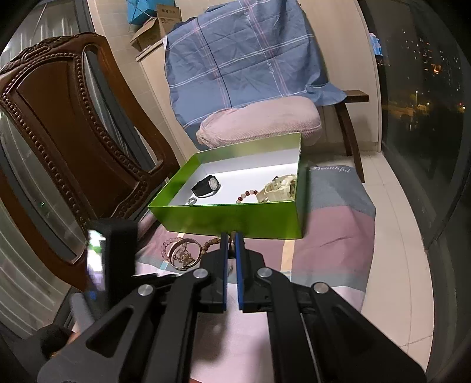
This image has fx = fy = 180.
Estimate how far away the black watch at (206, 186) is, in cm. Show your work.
True size ≈ 6.2 cm
Edge pixels: (194, 194), (217, 180)
Size in pixels = sqrt((217 - 194)^2 + (194 - 180)^2) = 27 px
Depth = focal length * true size / size in pixels = 180 * 6.2 / 27 = 41.3 cm
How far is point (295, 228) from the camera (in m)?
0.221
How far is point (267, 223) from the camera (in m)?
0.234
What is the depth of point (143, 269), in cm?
29.4
